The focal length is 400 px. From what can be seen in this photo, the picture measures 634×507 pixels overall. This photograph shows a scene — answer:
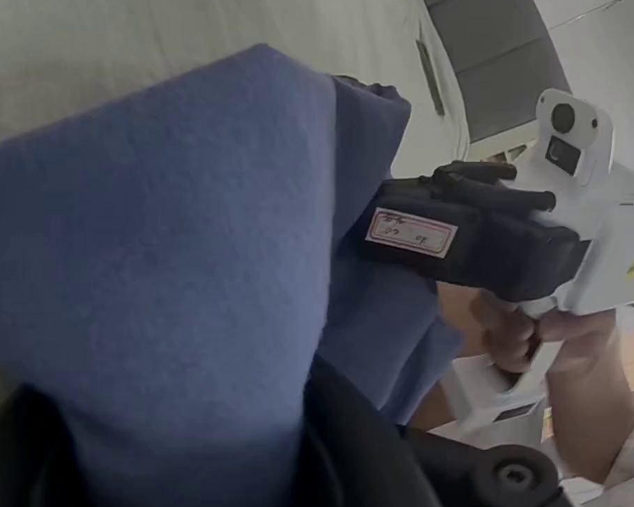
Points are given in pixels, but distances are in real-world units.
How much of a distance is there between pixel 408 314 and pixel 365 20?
37.9 cm

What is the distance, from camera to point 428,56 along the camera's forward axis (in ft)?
2.518

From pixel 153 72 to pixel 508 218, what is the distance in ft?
0.518

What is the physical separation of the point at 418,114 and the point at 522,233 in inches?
17.71

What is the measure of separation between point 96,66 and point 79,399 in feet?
0.308

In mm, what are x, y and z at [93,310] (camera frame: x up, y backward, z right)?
(-10, -50, -31)

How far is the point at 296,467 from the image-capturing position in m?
0.078

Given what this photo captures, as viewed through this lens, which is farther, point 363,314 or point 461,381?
point 461,381

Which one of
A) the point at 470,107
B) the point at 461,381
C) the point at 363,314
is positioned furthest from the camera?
the point at 470,107

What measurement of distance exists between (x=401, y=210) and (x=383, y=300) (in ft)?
0.132

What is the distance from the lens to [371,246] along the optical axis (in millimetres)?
185

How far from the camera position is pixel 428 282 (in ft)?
0.644

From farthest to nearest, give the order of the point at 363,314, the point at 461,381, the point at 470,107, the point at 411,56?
the point at 470,107 → the point at 411,56 → the point at 461,381 → the point at 363,314

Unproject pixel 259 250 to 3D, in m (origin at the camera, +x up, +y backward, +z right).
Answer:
(0.000, -0.058, -0.008)

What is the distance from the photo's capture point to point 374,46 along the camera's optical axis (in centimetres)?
42.7

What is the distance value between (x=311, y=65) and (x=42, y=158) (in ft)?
0.761

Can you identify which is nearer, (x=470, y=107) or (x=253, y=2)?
(x=253, y=2)

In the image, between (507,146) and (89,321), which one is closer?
(89,321)

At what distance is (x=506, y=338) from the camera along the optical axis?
26.5 cm

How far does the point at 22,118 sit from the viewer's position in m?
0.073

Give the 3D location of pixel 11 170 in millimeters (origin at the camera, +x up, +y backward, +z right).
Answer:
(11, -46, -45)

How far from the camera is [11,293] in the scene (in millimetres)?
47

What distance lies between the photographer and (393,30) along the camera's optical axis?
1.840 ft
